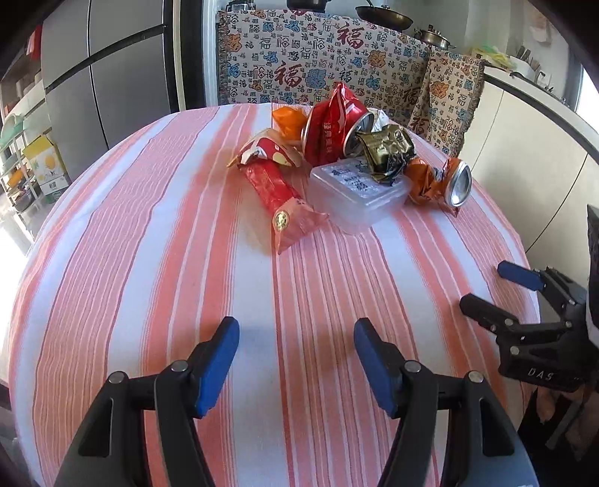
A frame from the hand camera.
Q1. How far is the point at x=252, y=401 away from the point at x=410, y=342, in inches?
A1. 4.1

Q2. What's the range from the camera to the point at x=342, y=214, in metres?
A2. 0.174

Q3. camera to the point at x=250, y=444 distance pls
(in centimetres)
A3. 8.8

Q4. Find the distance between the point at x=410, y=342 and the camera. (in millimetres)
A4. 131

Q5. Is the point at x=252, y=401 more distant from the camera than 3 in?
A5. Yep

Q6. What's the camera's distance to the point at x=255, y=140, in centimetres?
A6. 19.1

